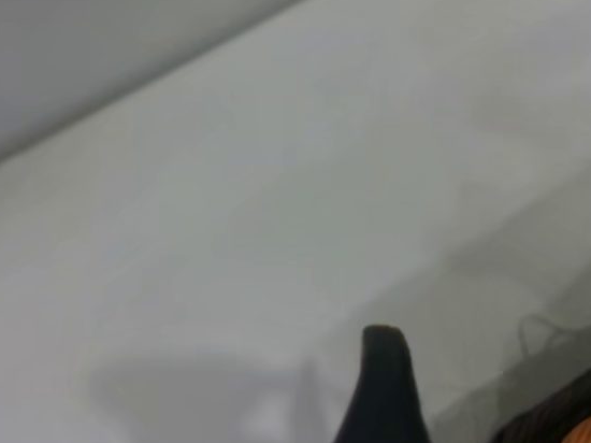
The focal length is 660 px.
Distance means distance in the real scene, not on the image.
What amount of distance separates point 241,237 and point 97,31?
5.89 inches

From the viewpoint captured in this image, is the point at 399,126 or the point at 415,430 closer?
the point at 415,430

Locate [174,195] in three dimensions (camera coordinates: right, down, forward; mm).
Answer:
(-77, -17, 422)

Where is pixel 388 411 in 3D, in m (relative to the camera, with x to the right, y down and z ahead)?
(0.013, 0.027, 0.095)

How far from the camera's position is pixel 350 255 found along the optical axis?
16.25 inches

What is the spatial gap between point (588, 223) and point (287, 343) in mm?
201

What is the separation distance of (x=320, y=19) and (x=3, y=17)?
20.7 centimetres

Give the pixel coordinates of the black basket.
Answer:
[555, 432]

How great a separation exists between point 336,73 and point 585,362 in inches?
9.44

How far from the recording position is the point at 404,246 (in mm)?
413

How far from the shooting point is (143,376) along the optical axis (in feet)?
1.274

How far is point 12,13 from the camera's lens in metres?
0.352

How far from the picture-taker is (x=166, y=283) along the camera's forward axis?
0.406 meters

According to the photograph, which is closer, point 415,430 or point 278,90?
point 415,430

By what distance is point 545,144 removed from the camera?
431mm

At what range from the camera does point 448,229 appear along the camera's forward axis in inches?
16.31

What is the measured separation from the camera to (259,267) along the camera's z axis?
16.17 inches
